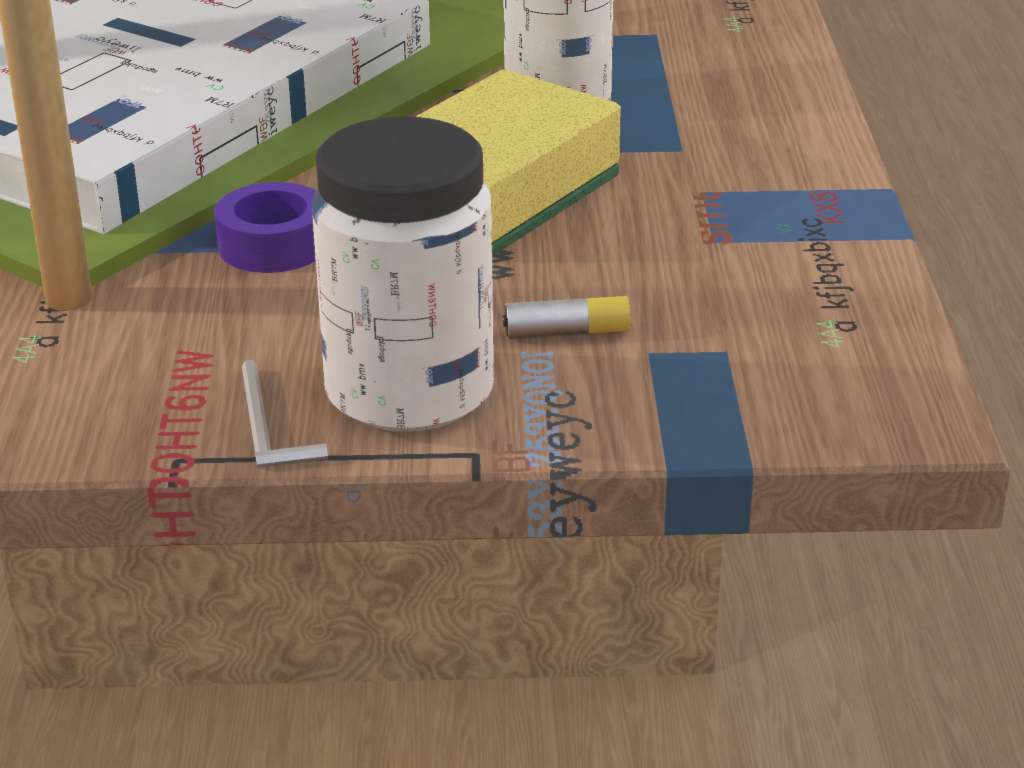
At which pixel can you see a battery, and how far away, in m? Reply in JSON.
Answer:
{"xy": [567, 317], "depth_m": 0.783}

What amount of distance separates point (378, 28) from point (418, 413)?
323 mm

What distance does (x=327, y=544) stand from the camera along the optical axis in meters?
1.65

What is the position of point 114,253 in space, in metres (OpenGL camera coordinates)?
(-0.171, 0.056, -0.836)

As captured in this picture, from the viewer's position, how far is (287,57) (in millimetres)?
949

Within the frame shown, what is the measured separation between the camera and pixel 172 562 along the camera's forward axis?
1.66m

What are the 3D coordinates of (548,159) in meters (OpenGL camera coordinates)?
(0.016, 0.099, -0.857)

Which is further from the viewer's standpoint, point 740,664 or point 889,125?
point 889,125

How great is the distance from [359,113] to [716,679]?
0.91 metres

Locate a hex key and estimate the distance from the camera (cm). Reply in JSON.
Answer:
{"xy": [261, 429], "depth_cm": 72.7}

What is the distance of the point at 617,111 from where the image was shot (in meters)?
0.89

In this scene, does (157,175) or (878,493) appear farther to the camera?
(157,175)

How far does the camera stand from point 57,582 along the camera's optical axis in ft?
5.46

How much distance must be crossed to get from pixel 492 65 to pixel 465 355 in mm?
334

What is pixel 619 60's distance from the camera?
1.02 metres

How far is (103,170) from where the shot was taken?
0.85m

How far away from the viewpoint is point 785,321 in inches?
31.48

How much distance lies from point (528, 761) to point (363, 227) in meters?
1.03

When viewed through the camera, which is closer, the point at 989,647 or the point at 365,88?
the point at 365,88
